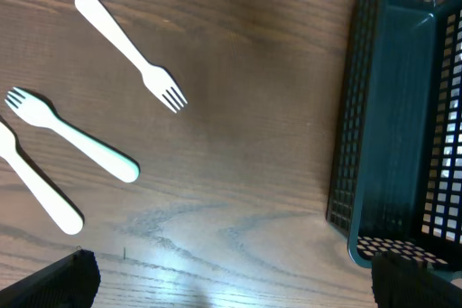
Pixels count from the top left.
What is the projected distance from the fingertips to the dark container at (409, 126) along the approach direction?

About 25.1 centimetres, forward only.

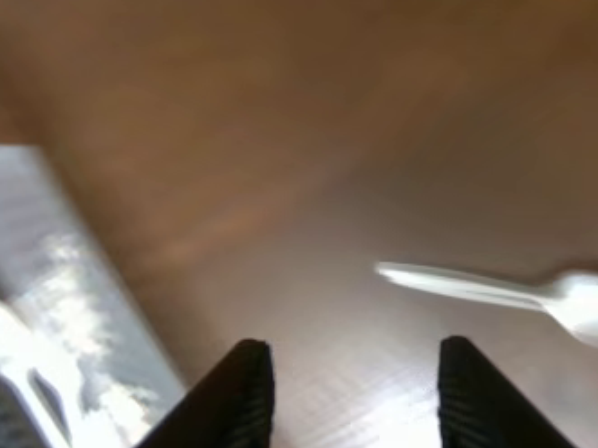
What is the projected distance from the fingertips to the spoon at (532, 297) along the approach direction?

About 23.2 centimetres, forward only.

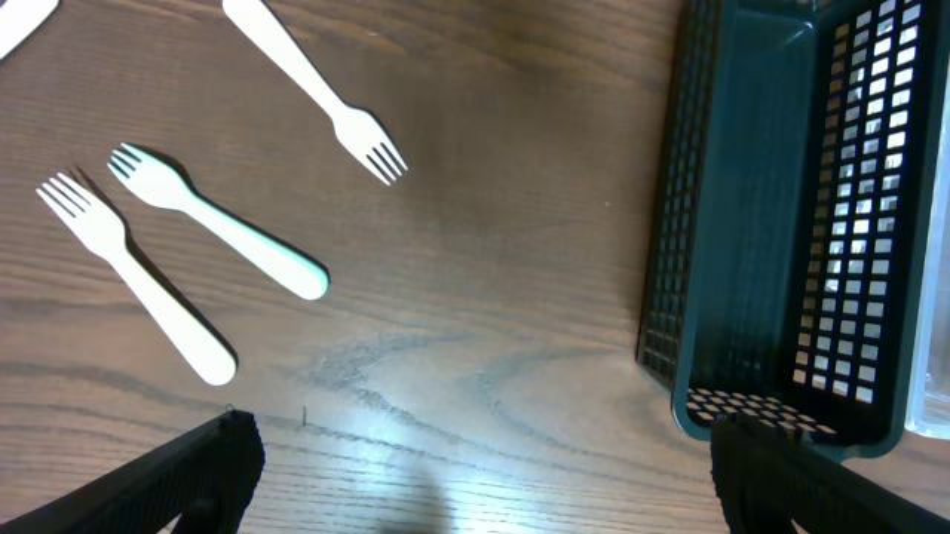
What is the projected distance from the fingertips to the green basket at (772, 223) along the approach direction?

About 24.6 centimetres, forward only.

